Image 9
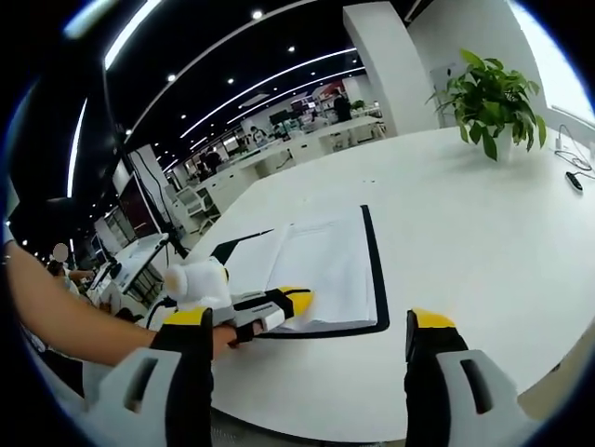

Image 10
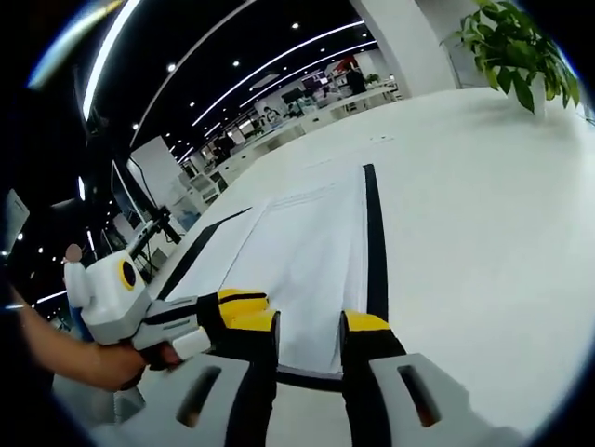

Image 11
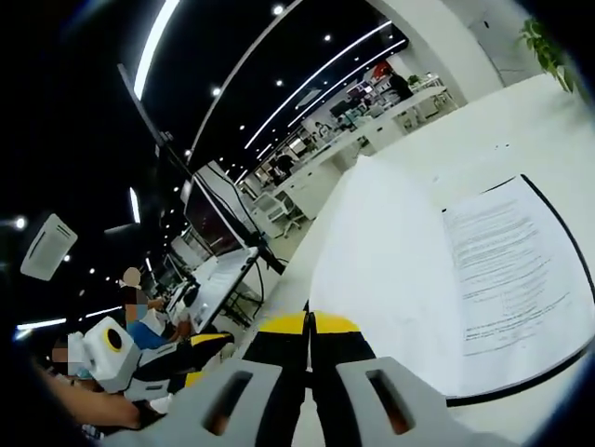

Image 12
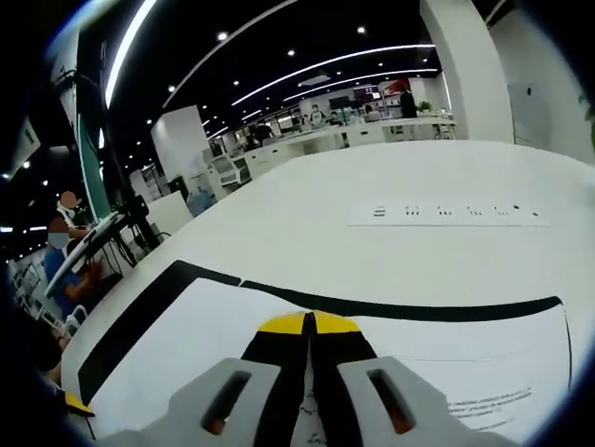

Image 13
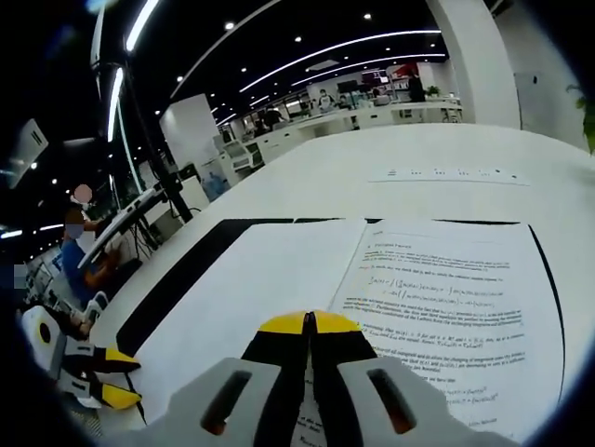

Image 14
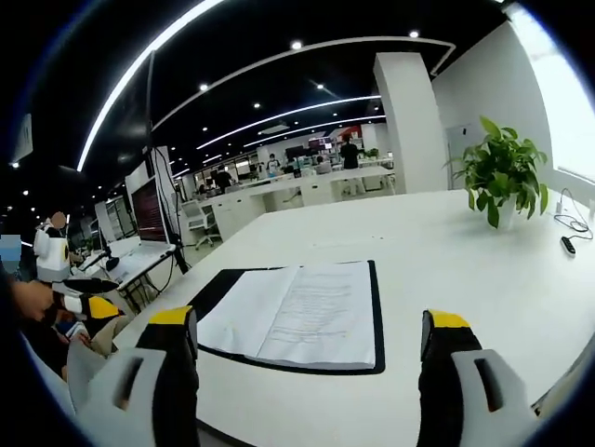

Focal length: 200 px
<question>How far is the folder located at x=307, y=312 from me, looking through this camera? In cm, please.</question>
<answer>I'd estimate 35.3 centimeters.</answer>
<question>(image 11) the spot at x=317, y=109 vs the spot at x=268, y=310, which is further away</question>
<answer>The spot at x=317, y=109, it's more distant.</answer>
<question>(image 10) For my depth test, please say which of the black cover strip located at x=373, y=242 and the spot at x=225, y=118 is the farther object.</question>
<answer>The spot at x=225, y=118 is the more distant one.</answer>
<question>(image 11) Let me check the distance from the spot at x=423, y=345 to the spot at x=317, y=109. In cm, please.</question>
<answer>Looks like 661.2 centimeters.</answer>
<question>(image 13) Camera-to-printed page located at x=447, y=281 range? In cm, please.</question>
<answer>Maybe 10.9 centimeters.</answer>
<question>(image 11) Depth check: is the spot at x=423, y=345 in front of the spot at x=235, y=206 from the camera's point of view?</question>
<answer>Yes</answer>
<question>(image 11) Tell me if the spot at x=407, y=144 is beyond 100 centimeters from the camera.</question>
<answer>No</answer>
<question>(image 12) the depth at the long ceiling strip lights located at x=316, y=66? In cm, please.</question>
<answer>It's roughly 367.9 centimeters from the lens.</answer>
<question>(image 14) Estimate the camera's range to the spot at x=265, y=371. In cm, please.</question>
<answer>Approximately 24.7 centimeters.</answer>
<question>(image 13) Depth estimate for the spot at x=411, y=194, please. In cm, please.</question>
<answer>Somewhere near 23.5 centimeters.</answer>
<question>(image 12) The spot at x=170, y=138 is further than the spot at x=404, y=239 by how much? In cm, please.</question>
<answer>The spot at x=170, y=138 sits 312.2 centimeters further back.</answer>
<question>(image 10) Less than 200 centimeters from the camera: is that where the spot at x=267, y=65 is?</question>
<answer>No</answer>
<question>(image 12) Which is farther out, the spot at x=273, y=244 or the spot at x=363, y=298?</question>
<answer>The spot at x=273, y=244 is further away.</answer>
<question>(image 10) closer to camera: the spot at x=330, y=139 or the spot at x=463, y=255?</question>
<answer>The spot at x=463, y=255.</answer>
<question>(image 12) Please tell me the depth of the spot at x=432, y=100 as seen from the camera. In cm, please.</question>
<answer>404.1 centimeters.</answer>
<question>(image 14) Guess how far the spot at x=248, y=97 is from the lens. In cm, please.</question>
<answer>Roughly 352.2 centimeters from the viewpoint.</answer>
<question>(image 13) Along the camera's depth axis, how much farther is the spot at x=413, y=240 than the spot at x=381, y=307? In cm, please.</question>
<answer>3.7 centimeters behind.</answer>
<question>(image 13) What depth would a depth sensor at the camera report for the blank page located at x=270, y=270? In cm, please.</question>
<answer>Its depth is about 19.4 centimeters.</answer>
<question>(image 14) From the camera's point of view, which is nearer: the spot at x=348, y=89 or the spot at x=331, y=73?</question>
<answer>Going with the spot at x=331, y=73.</answer>
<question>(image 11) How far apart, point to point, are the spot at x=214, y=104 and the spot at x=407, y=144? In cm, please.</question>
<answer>Around 310.9 centimeters, point to point.</answer>
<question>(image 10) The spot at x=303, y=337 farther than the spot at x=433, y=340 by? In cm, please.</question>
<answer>That's about 3.5 centimeters.</answer>
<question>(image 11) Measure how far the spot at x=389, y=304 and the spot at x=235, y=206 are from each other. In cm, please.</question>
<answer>That's roughly 478.0 centimeters.</answer>
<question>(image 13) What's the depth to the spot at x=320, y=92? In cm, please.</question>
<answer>Roughly 484.4 centimeters.</answer>
